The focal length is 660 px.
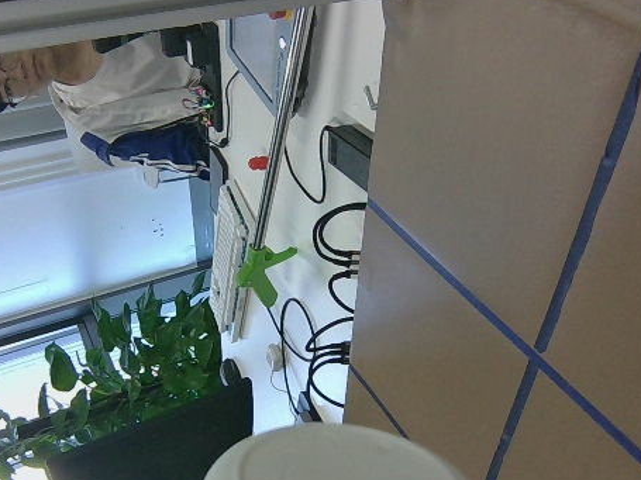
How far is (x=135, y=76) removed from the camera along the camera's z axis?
4.574 ft

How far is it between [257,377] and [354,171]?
32.15 inches

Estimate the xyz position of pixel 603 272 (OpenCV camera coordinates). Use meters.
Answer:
(0.177, 0.021, 0.422)

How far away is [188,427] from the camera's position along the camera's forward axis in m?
0.983

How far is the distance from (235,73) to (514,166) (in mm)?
709

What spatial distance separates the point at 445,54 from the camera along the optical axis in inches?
19.73

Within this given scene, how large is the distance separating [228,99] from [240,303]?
1.466ft

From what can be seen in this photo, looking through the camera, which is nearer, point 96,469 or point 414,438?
point 414,438

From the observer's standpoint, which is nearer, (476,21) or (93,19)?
(93,19)

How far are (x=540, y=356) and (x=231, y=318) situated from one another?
1.005 meters

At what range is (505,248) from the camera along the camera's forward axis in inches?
19.62

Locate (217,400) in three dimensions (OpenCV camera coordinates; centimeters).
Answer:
(-15.7, 24.6, 98.6)

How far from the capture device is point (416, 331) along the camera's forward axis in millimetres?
641

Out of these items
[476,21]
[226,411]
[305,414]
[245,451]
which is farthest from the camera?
[305,414]

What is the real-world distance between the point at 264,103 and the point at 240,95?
16.3 centimetres

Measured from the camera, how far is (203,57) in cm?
114.0

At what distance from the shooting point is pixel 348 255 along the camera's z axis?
79.7 cm

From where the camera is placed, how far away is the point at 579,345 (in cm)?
45.6

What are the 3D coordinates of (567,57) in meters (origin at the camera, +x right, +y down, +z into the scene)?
(0.146, -0.109, 0.406)

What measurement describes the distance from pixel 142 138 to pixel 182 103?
0.485 feet

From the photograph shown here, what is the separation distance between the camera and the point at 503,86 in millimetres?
458

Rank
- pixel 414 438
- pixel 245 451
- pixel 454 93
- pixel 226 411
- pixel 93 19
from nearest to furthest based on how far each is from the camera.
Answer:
pixel 245 451, pixel 93 19, pixel 454 93, pixel 414 438, pixel 226 411
